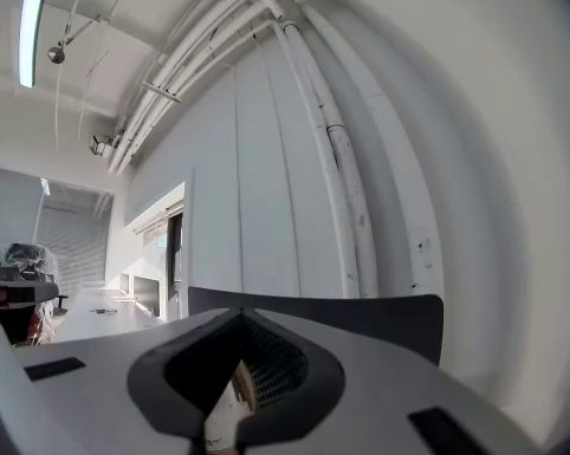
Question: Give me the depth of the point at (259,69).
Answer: 0.992 metres from the camera.

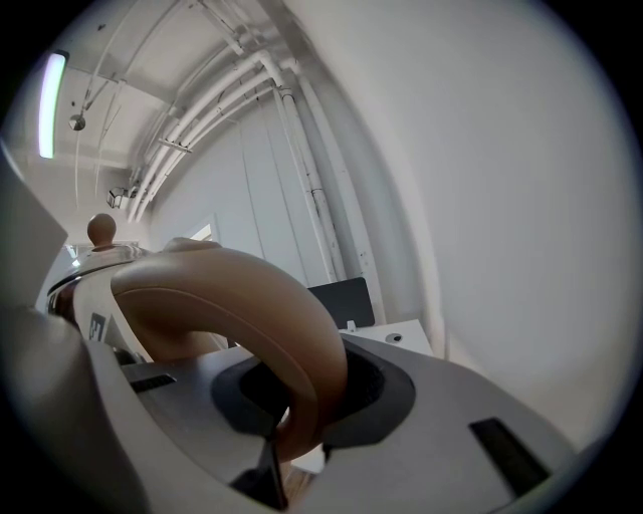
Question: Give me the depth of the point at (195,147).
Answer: 1.273 metres from the camera.

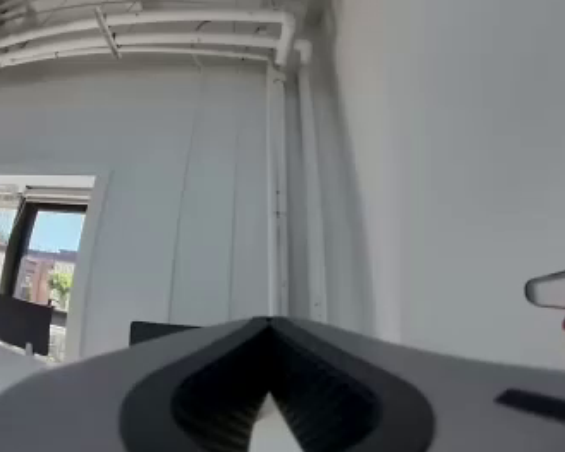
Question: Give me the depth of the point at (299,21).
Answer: 1.876 metres from the camera.

